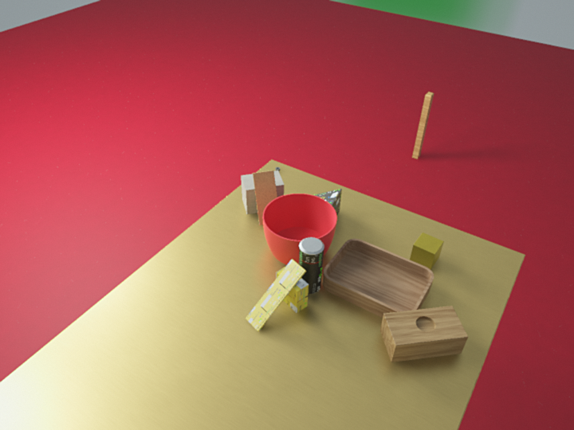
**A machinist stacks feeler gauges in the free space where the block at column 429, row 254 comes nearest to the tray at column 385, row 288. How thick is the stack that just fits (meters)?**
roughly 0.036 m

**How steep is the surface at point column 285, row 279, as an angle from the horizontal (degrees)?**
roughly 37 degrees

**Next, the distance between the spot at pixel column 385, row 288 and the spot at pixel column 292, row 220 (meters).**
roughly 0.304 m

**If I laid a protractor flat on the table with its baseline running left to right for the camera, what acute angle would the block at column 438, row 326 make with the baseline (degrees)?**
roughly 8 degrees

